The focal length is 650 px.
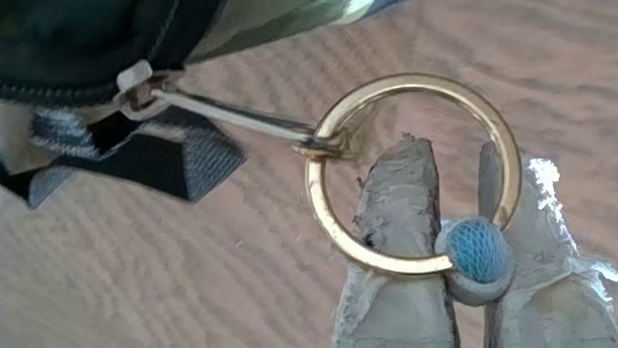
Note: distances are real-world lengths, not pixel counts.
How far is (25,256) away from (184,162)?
20.4cm

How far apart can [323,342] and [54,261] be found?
187mm

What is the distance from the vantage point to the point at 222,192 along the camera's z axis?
323 millimetres

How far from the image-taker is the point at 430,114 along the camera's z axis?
25.5 centimetres

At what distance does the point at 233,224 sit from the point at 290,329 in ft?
0.199

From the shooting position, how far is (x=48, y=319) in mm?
437

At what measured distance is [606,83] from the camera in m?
0.214

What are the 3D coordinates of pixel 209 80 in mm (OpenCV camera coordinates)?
(-44, -42, 304)

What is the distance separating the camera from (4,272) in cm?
44.4

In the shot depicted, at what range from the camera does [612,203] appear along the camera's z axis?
22.4 cm

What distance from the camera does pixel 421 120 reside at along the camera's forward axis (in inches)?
10.09

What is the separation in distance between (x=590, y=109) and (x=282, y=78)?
0.129m

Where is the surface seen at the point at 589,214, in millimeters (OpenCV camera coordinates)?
(105, 15, 230)

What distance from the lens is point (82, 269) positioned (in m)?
0.400

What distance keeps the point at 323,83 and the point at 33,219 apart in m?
0.226

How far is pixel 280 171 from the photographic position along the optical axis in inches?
11.82

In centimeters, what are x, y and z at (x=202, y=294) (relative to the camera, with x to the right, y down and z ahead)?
(-5.6, 6.5, 35.3)
